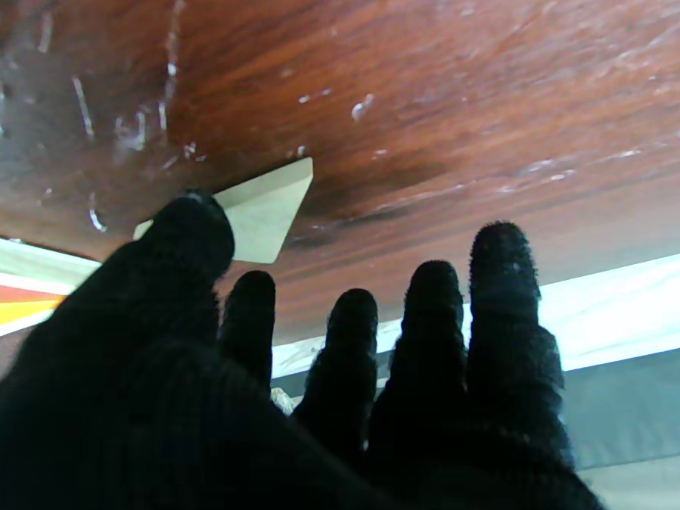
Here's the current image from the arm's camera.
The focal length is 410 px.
| farther from camera (the point at (135,181) vs the point at (619,354)) | point at (619,354) |
| the point at (358,54) distance from viewpoint (mm) | 92 |
| camera depth of the point at (112,217) (mm) | 129 |
| the point at (552,62) depth value (mm) | 108 |
| camera depth of the point at (8,397) (mm) | 52 |
| depth reading for the point at (113,20) (mm) | 71 |
